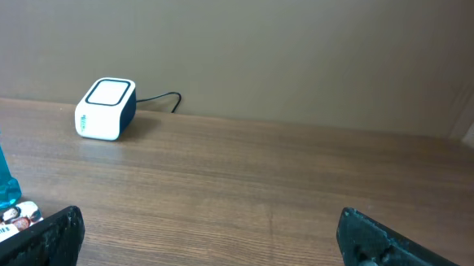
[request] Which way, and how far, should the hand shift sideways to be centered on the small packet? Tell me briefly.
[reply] About 215 millimetres left, I think.
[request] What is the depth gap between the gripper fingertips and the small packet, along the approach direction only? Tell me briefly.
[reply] Something like 150 millimetres.
